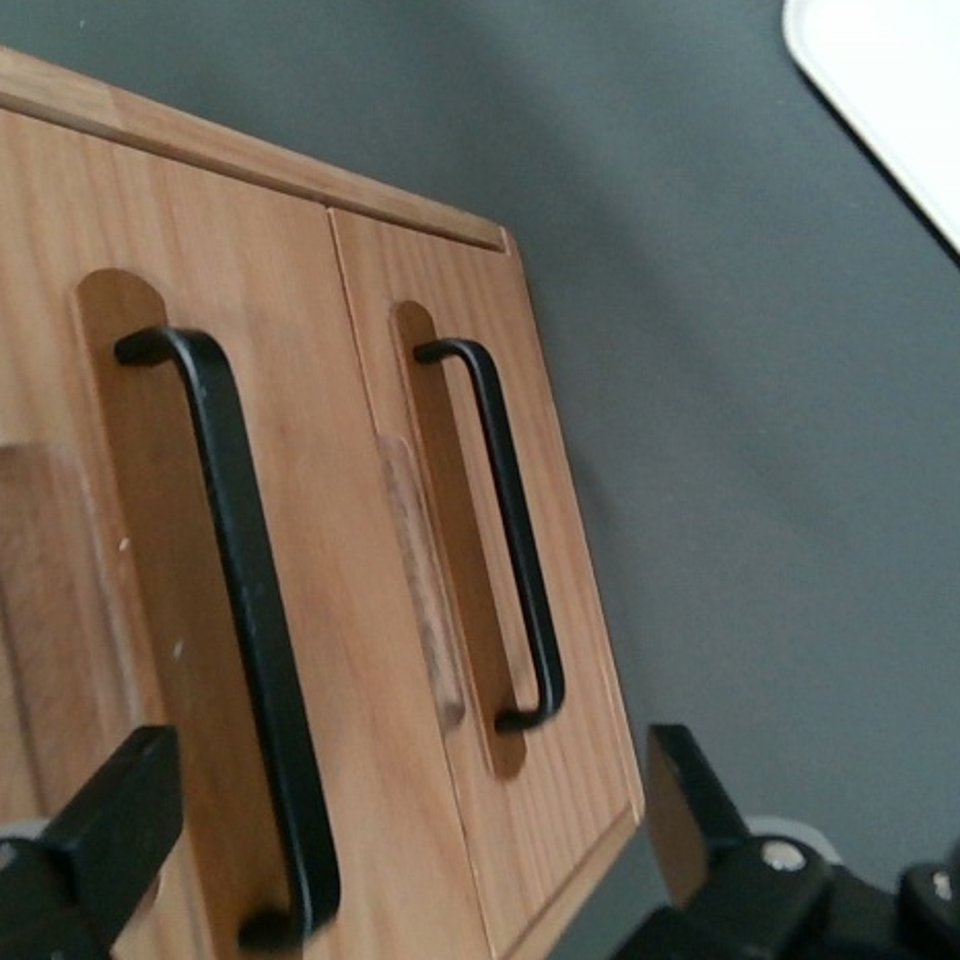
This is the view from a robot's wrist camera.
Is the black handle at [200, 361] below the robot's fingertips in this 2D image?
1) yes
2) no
2
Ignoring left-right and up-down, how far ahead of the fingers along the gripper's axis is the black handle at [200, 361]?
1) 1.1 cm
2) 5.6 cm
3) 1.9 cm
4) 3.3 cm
2
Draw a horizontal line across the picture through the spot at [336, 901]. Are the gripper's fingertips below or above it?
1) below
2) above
2
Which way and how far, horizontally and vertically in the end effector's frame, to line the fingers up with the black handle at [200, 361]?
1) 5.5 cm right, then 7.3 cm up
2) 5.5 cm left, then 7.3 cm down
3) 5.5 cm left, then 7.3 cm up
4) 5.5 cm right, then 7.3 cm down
3
